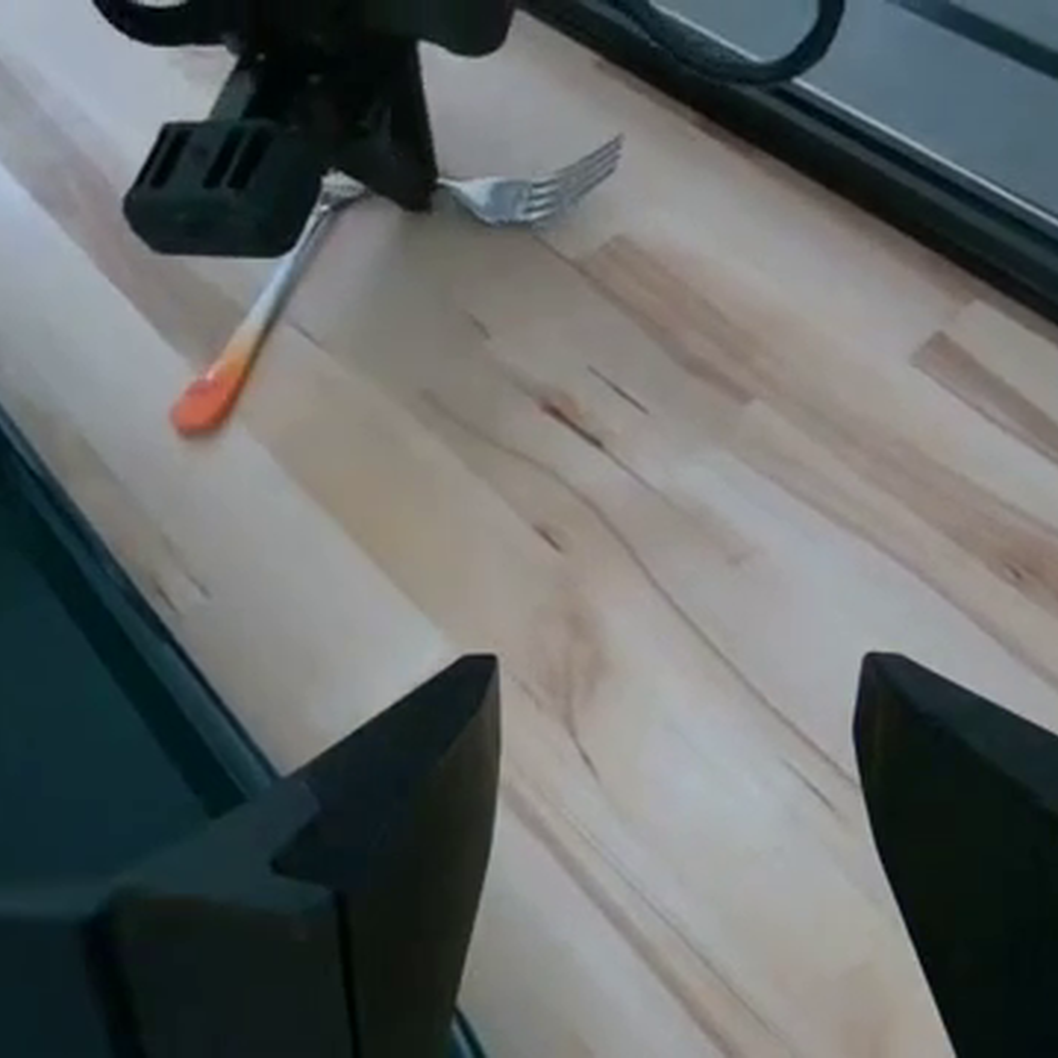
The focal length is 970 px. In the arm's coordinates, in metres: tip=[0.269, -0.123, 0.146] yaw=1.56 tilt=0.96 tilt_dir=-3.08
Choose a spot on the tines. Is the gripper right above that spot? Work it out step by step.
Tines: at (533, 186)
Spot straight below the gripper: (692, 965)
Gap right in the picture ≈ -0.048 m
Gap up in the picture ≈ 0.283 m
Picture right, in the arm's axes = (cos(yaw), sin(yaw)) = (cos(1.56), sin(1.56)) = (0.011, 1.000)
Picture up, in the arm's axes = (-sin(yaw), cos(yaw)) = (-1.000, 0.011)
Move = gap right × picture right + gap up × picture up = -0.048 × (0.011, 1.000) + 0.283 × (-1.000, 0.011) = (-0.284, -0.045) m
Target = tip + move = (0.269, -0.123) + (-0.284, -0.045) = (-0.015, -0.168) m
Length of the move = √((-0.284)² + (-0.045)²) = 0.288 m
Lined up (within 0.02 m)? 0.288 ≥ 0.02, so no
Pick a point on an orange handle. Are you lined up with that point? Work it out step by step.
Orange handle: at (242, 333)
Spot straight below the gripper: (692, 965)
Gap right in the picture ≈ -0.153 m
Gap up in the picture ≈ 0.213 m
Picture right, in the arm's axes = (cos(yaw), sin(yaw)) = (cos(1.56), sin(1.56)) = (0.011, 1.000)
Picture up, in the arm's axes = (-sin(yaw), cos(yaw)) = (-1.000, 0.011)
Move = gap right × picture right + gap up × picture up = -0.153 × (0.011, 1.000) + 0.213 × (-1.000, 0.011) = (-0.215, -0.151) m
Target = tip + move = (0.269, -0.123) + (-0.215, -0.151) = (0.054, -0.274) m
Length of the move = √((-0.215)² + (-0.151)²) = 0.263 m
Lined up (within 0.02 m)? 0.263 ≥ 0.02, so no
